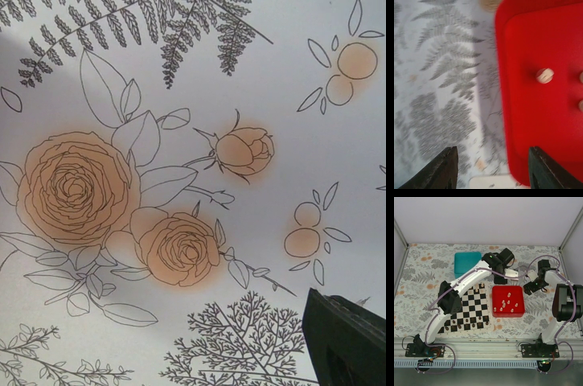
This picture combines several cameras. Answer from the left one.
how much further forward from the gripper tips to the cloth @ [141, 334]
The cloth @ [141, 334]: 2.1 cm.
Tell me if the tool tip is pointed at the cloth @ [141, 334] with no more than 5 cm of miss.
yes
